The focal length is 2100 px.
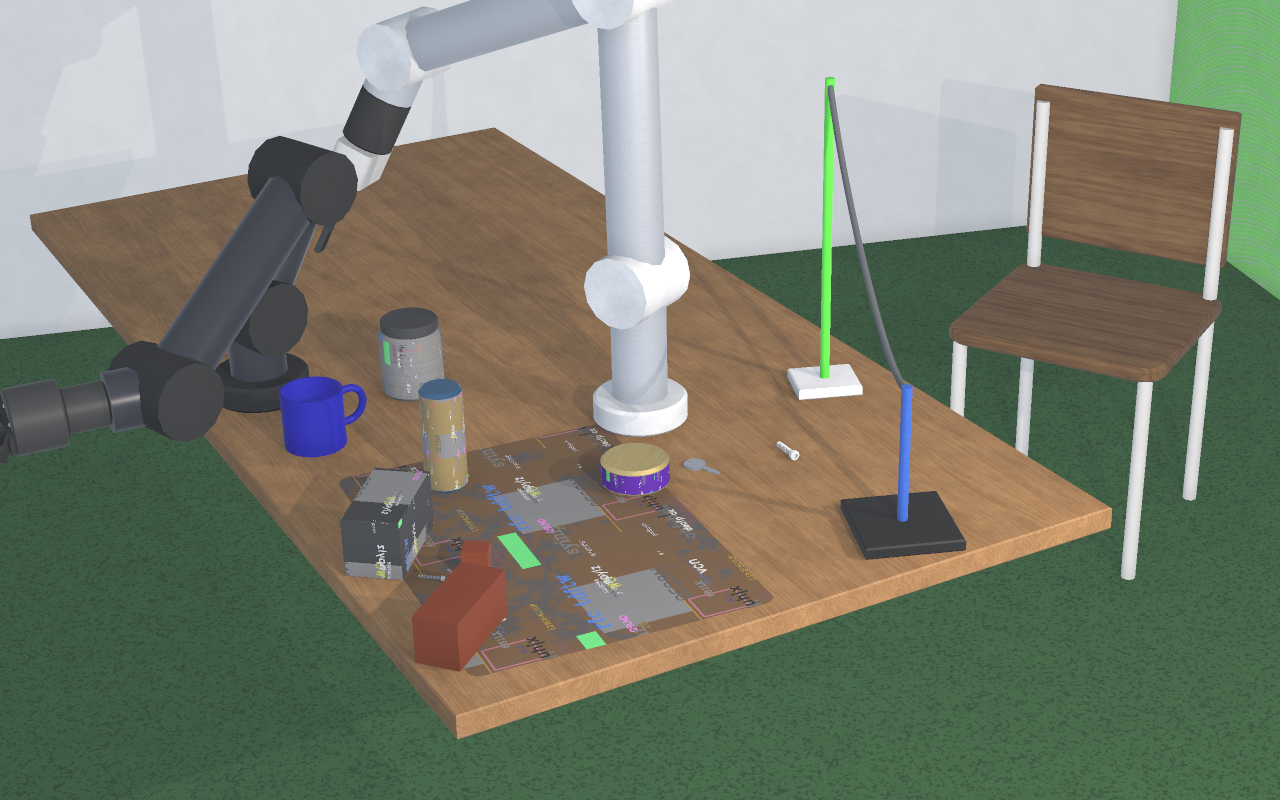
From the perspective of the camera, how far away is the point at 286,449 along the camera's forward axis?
268.7 cm

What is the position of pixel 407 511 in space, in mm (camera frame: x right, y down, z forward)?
(-264, 127, 2384)

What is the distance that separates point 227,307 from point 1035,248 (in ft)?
7.38

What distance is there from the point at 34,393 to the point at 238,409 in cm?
34.6

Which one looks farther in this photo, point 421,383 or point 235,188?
point 235,188

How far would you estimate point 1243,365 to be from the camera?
16.576ft

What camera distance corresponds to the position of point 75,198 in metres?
5.25

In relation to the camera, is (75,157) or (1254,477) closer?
(1254,477)

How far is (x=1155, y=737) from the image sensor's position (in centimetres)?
367.0

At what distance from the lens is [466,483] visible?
2.58m

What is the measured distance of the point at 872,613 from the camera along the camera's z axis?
4.06m

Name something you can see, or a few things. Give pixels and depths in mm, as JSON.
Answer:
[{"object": "can", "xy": [635, 469], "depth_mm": 2541}, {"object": "box", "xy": [387, 523], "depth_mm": 2354}]

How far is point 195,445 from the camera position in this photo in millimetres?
4787

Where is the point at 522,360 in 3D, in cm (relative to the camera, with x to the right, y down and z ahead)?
(-16.4, -5.5, 292.3)

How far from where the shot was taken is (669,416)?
2.70 m

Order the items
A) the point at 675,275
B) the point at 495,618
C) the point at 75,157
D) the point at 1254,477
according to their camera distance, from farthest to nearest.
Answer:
the point at 75,157, the point at 1254,477, the point at 675,275, the point at 495,618

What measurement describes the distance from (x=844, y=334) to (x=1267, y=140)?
3.959 ft

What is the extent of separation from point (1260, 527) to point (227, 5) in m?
2.73
